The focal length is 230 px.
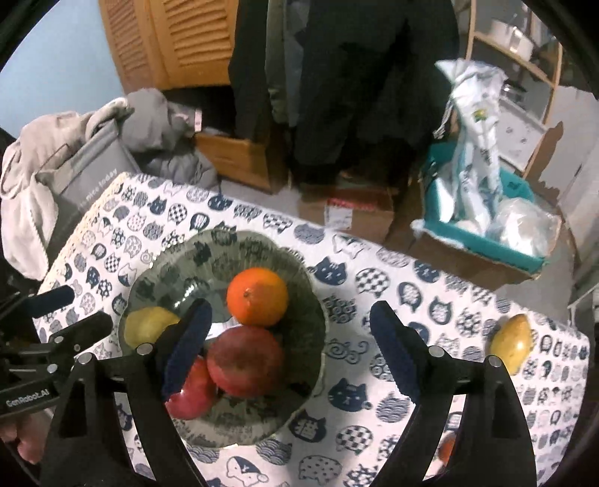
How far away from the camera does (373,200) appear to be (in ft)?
2.153

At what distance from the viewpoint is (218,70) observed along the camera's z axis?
49.8 centimetres

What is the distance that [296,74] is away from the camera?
353mm

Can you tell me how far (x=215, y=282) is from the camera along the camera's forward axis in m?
0.294

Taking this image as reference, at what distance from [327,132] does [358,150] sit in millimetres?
142

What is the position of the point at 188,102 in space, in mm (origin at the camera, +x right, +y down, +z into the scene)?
(-406, -559, 736)

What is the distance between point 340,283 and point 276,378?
0.442ft

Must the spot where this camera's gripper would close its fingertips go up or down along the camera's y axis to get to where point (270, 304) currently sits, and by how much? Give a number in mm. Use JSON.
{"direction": "down", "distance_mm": 23}

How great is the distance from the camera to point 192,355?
0.279ft

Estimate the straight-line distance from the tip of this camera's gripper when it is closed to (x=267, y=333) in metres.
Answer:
0.091

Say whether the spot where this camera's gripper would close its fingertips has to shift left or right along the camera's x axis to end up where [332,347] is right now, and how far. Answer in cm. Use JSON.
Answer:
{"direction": "right", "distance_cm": 4.4}

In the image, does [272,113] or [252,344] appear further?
[272,113]

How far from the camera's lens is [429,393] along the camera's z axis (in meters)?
0.051

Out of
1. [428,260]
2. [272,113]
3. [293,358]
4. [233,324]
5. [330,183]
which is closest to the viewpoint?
[293,358]

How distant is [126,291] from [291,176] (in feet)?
2.269

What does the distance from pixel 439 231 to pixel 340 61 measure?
0.336m

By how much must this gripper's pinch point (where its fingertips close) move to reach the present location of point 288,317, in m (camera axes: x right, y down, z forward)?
(-0.002, 0.046, 0.118)

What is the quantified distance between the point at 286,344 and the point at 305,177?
1.973 ft

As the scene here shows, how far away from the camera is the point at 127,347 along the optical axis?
7.84 inches

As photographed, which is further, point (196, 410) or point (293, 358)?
point (293, 358)

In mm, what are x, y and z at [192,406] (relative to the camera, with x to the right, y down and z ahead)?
(-90, 151, 160)

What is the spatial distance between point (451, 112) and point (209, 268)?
1.503 ft

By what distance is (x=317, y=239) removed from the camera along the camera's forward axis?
0.295 metres

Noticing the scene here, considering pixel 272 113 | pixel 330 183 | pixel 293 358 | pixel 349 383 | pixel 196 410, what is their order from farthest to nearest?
pixel 330 183 → pixel 272 113 → pixel 293 358 → pixel 349 383 → pixel 196 410

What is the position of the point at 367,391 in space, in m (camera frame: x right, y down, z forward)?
(0.079, 0.150, 0.189)

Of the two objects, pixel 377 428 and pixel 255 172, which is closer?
pixel 377 428

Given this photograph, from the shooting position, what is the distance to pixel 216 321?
0.864 feet
